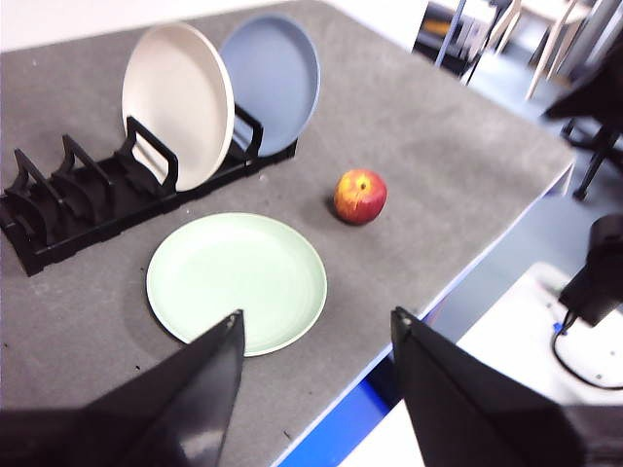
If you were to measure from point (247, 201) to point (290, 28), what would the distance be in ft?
0.833

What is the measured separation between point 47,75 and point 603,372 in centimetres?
92.0

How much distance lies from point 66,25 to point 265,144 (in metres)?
0.469

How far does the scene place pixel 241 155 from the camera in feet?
2.142

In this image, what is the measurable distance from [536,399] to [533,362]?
0.527 meters

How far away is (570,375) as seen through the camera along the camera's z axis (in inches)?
21.24

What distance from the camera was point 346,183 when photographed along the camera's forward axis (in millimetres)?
605

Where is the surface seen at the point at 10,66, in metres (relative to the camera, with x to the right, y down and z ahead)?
(-0.502, -0.273, 0.719)

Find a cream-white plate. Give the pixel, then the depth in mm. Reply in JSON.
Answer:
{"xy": [177, 102], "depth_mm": 586}

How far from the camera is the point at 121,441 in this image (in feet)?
0.213

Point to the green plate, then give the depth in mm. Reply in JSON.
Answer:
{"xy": [238, 281], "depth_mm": 522}

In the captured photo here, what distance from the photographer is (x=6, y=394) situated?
15.49 inches

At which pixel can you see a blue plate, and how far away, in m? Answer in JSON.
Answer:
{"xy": [273, 78], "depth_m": 0.659}

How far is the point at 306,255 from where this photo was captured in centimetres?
55.2

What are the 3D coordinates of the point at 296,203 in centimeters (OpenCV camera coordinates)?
(-3.3, -4.5, 64.4)

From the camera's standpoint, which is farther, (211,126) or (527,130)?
(527,130)

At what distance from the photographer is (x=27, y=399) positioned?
1.295 feet

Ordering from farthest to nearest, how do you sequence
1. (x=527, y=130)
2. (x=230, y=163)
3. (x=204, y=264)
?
(x=527, y=130)
(x=230, y=163)
(x=204, y=264)

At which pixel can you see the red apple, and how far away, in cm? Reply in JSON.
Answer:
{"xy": [360, 196], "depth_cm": 59.5}

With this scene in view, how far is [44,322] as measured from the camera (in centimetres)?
44.6

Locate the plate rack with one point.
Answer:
(117, 185)

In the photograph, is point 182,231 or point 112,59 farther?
point 112,59
